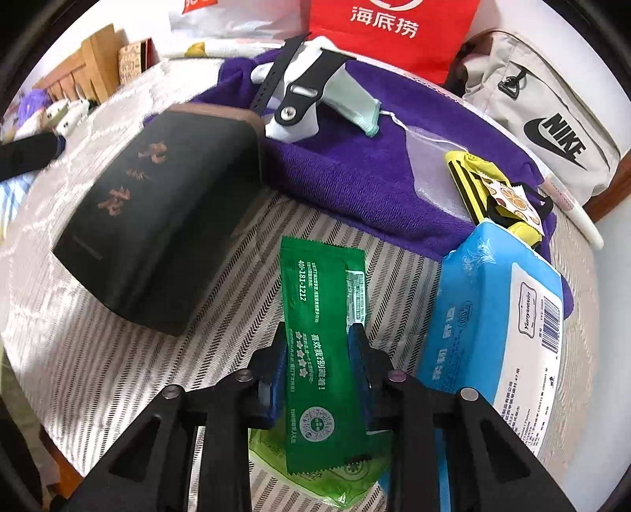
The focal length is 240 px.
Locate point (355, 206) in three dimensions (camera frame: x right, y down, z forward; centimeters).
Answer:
(2.1, -3.7, 14.3)

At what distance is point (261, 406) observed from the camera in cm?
6.6

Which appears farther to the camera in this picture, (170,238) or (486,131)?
(486,131)

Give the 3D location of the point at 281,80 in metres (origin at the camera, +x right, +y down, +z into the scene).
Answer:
(-0.031, -0.148, 0.148)

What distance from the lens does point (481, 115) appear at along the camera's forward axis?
21.2cm

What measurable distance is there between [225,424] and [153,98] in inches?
14.50

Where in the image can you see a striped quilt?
[118,374]

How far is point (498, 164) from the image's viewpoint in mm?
206

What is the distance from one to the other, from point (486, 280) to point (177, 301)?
150 mm

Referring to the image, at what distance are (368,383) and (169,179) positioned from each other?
114 millimetres

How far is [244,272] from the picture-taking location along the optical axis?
0.467ft

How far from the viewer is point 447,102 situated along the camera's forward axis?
209mm

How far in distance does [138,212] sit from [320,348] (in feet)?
0.337

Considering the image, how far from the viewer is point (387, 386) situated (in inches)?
2.78

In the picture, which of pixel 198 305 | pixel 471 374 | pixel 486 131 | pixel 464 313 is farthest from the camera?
pixel 486 131

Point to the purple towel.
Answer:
[355, 166]

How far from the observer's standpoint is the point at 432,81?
0.835 ft

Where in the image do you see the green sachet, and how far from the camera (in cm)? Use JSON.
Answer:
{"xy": [322, 315], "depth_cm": 12.1}

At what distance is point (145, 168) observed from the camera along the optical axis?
0.288 feet

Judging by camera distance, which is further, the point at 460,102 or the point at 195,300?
the point at 460,102
